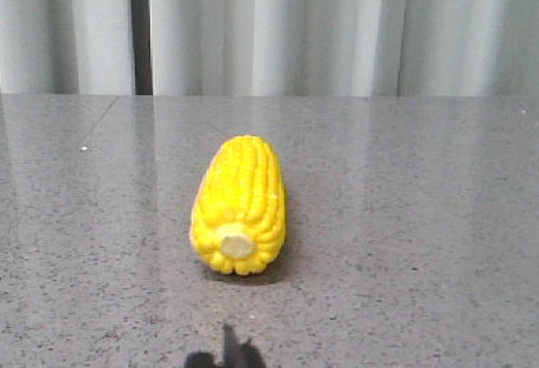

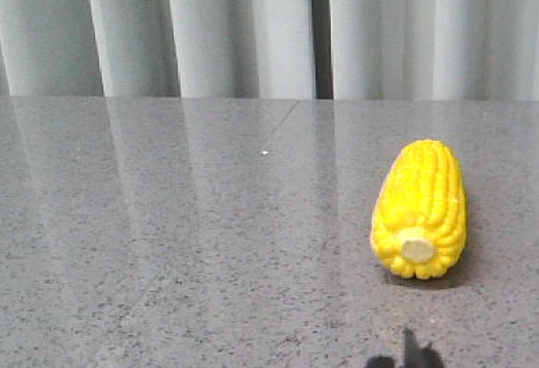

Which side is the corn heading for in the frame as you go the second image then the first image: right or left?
Left
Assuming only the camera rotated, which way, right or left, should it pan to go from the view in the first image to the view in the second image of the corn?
Left
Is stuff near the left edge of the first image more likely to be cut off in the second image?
No
